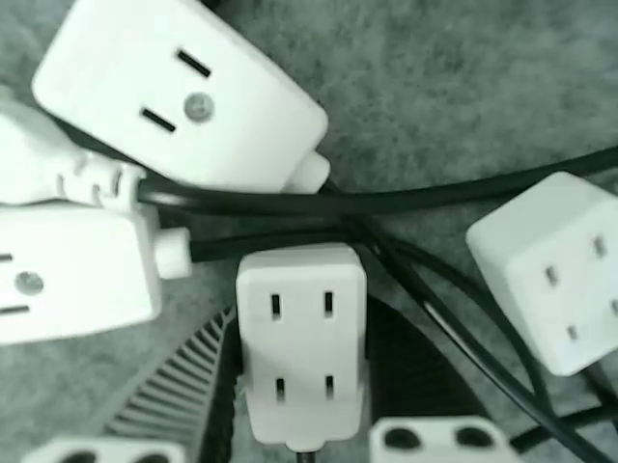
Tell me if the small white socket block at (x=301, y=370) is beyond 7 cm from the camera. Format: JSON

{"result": true}

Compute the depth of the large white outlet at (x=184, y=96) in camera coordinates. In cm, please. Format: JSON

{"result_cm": 7.7}

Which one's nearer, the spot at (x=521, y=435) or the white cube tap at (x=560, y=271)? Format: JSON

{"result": "white cube tap at (x=560, y=271)"}

